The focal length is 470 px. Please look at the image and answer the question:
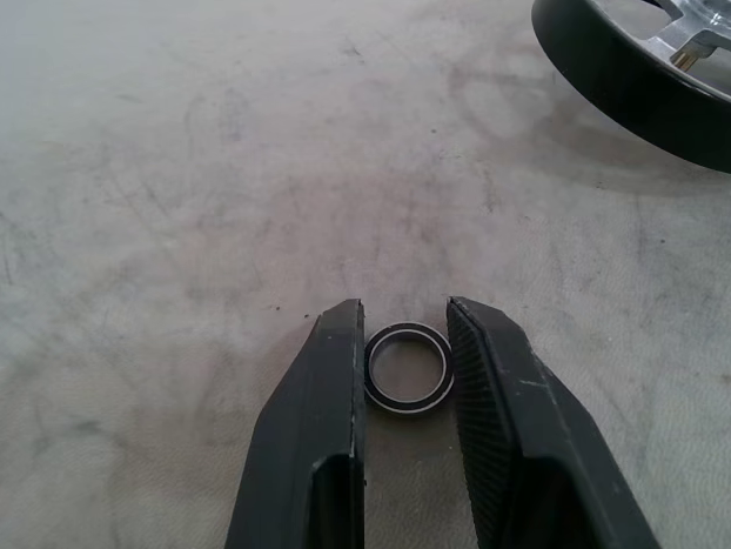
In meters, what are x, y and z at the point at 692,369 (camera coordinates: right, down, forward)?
(0.071, 0.021, 0.101)

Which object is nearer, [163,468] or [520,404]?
[520,404]

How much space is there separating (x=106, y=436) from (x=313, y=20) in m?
0.167

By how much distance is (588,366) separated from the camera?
0.336ft

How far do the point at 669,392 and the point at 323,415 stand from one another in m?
0.078

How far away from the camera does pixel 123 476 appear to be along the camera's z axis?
0.091 m

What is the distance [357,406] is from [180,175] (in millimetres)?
104

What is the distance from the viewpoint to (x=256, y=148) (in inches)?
5.75

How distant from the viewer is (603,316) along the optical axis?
0.358 ft

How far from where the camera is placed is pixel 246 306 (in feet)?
0.374

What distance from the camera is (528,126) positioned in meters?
0.145

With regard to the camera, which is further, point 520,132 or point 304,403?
point 520,132

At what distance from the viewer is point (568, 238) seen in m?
0.122

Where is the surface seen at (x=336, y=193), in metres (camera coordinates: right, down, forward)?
(-0.009, -0.023, 0.134)

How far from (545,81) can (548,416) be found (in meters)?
0.130

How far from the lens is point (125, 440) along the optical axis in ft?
0.313

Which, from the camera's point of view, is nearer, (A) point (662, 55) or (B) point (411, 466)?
(B) point (411, 466)
